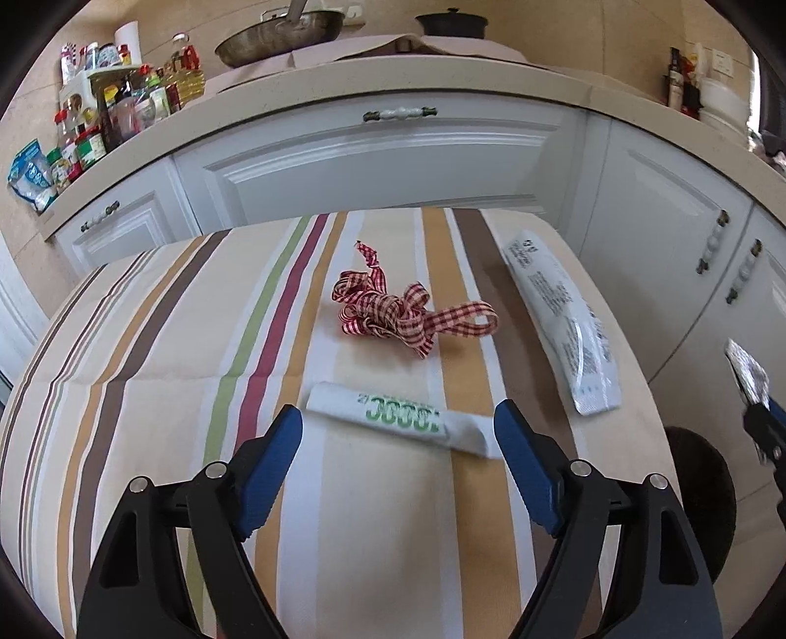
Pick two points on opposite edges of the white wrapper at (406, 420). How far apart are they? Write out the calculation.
Physical size ≈ 1.6 cm
Endpoints: (402, 436), (411, 401)
Size in pixels = √((411 − 402)² + (436 − 401)²) = 36 px
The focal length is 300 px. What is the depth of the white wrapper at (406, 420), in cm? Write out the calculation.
Distance = focal length × physical size ÷ size in pixels = 300 × 1.6 ÷ 36 = 13.3 cm
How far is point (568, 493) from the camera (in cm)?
6.4
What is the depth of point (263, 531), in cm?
10.2
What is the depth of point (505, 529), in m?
0.099
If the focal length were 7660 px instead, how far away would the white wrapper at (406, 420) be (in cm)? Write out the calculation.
Distance = focal length × physical size ÷ size in pixels = 7660 × 1.6 ÷ 36 = 340.4 cm
